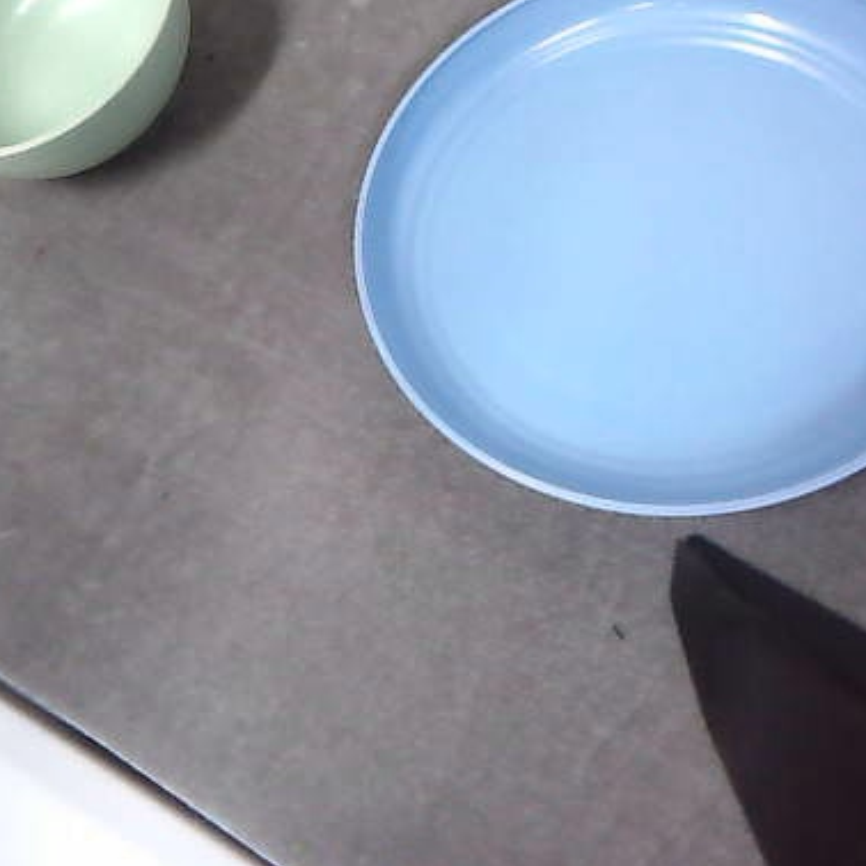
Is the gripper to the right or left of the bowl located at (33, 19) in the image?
Right.

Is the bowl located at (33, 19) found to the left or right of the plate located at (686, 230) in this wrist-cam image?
Left.

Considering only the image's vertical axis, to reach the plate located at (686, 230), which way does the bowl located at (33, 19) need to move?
Down.

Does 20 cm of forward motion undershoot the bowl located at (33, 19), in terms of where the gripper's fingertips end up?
Yes.

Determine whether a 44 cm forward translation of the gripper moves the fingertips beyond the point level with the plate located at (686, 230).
Yes.

